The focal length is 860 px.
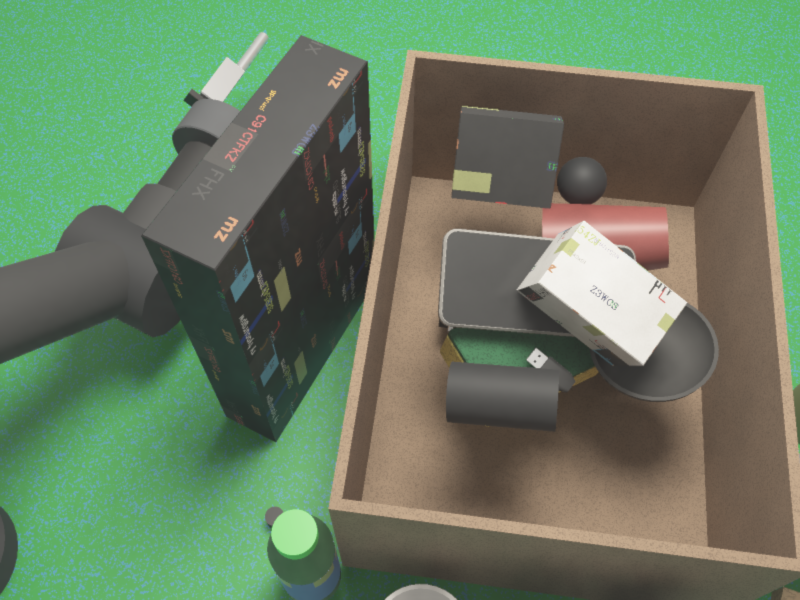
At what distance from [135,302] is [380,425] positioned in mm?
231

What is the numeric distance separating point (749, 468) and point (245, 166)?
0.419 m

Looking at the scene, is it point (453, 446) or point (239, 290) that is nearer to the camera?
point (239, 290)

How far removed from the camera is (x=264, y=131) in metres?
0.539

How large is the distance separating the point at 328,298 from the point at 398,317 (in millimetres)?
111

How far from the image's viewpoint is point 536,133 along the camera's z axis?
702 millimetres

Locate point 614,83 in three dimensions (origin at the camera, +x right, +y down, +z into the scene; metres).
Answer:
(0.182, -0.184, 0.730)

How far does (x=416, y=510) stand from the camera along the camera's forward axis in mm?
546

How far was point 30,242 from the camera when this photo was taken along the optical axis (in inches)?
33.16

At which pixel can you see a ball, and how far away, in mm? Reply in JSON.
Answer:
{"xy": [582, 181], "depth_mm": 729}

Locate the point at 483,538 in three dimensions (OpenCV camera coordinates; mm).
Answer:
(54, 155, 560)

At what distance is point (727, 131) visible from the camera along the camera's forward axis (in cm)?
76.3

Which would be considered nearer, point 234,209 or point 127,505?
point 234,209

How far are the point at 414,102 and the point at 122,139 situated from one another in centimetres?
32.9

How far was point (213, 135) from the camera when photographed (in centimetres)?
74.7

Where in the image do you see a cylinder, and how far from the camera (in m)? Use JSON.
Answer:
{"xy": [502, 396], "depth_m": 0.592}

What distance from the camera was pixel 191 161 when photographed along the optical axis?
2.453 ft

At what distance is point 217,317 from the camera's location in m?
0.553

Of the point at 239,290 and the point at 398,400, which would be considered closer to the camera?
the point at 239,290
